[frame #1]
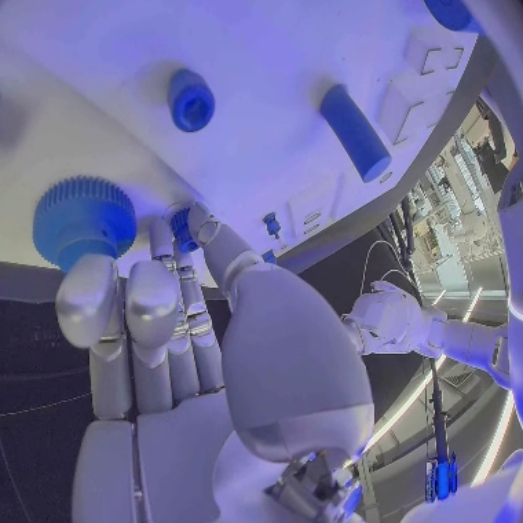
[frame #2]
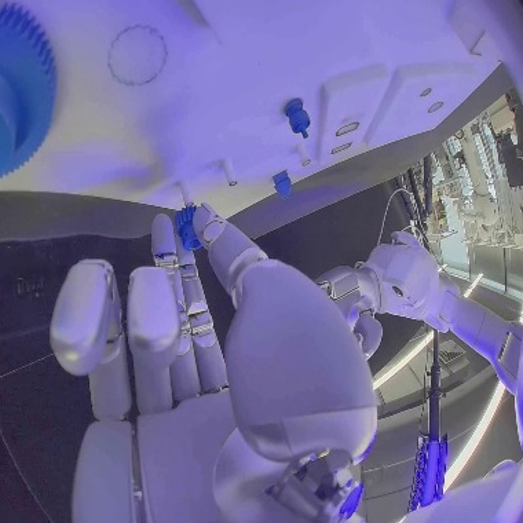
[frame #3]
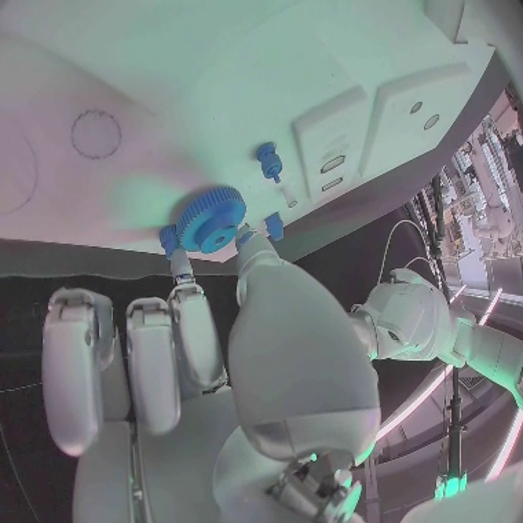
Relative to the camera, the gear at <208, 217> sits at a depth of 5.3 inches.
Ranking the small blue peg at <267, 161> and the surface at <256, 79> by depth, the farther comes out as the small blue peg at <267, 161>.
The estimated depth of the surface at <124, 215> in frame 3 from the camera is 4.2 inches.
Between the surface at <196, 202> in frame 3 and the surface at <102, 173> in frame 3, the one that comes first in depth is the surface at <102, 173> in frame 3.
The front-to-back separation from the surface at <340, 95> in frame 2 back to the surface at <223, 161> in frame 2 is 1.7 inches.
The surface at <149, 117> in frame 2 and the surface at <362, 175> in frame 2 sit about 17.2 inches from each other.
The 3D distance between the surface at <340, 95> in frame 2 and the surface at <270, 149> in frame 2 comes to 2.9 inches.
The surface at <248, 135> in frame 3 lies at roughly 4.0 inches from the camera.
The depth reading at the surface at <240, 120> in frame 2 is 4.4 inches.
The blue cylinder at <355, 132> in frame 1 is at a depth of 2.8 inches.
